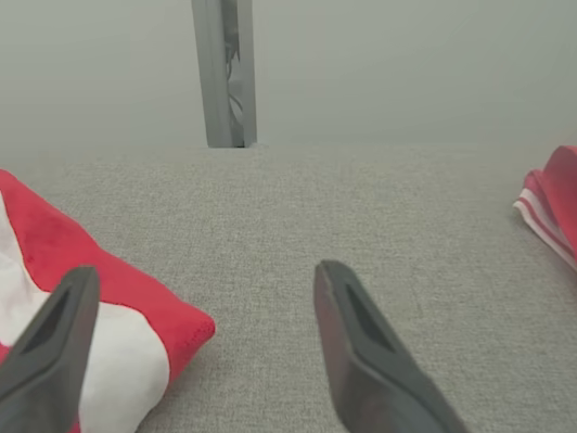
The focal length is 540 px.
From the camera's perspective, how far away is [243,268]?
273 millimetres

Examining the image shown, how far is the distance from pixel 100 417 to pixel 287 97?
1.927 feet

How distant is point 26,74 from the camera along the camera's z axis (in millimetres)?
673

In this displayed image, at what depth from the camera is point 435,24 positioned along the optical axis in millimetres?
654

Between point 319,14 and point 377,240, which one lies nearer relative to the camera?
point 377,240

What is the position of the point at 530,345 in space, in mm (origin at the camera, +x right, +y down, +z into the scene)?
(96, 52, 231)

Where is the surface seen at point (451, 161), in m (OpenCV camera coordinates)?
(0.109, -0.038, 0.390)

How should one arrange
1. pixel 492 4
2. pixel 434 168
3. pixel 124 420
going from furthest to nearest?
pixel 492 4, pixel 434 168, pixel 124 420

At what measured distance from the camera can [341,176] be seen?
373 millimetres

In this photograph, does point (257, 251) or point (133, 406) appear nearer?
point (133, 406)

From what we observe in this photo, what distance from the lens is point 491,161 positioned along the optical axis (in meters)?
0.39

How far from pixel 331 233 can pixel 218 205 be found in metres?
0.07

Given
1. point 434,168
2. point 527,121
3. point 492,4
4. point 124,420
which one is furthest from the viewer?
point 527,121

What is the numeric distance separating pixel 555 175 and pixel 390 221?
0.08 metres

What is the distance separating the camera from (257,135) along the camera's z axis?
2.388 ft

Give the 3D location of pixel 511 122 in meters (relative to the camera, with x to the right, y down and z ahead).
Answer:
(0.270, -0.115, 0.712)

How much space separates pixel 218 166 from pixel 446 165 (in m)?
0.16

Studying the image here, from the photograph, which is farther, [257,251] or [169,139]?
[169,139]

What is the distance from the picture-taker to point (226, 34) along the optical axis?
0.67 metres

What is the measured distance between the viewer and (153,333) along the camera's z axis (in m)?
0.18

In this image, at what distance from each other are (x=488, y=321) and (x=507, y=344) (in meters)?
0.01

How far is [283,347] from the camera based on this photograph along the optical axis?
226mm

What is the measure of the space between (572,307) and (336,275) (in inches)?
7.53
